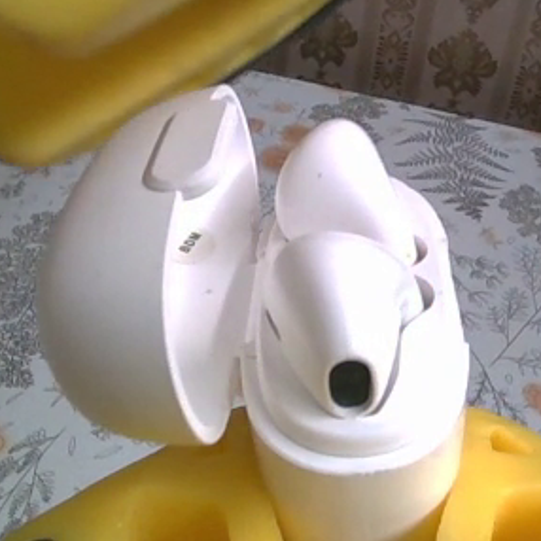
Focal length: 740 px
Tap the earbud seen at (341,296) on its side nearest the lid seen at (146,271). Does it scoot right or left as the camera sees it? Answer: right
If a hand at the photo's centre retreats from the lid, does it go left or right? Answer: right
